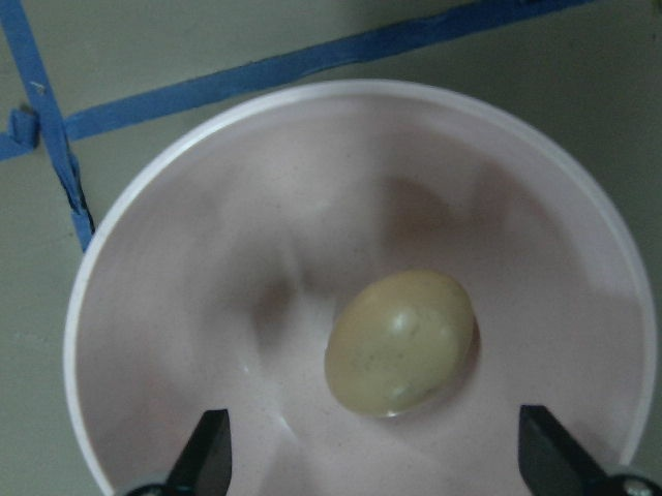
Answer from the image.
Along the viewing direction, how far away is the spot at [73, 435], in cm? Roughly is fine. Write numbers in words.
Twenty centimetres.
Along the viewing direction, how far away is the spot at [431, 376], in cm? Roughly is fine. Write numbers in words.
Fifteen centimetres.
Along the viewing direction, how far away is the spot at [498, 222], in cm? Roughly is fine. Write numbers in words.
Fifteen centimetres.
